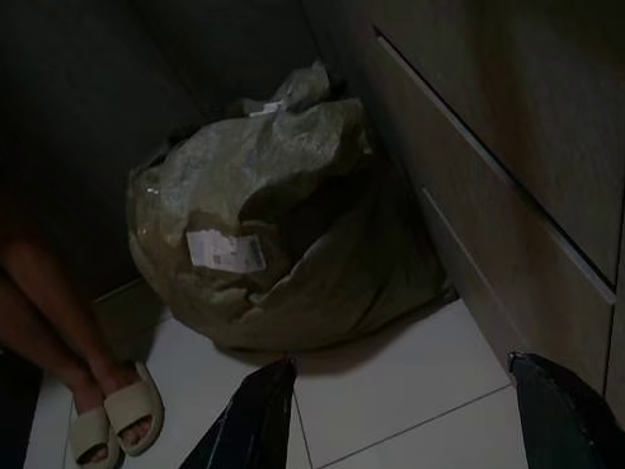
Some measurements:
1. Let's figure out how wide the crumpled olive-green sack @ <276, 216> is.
494 mm or so.
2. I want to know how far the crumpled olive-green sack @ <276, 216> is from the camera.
Approximately 814 mm.
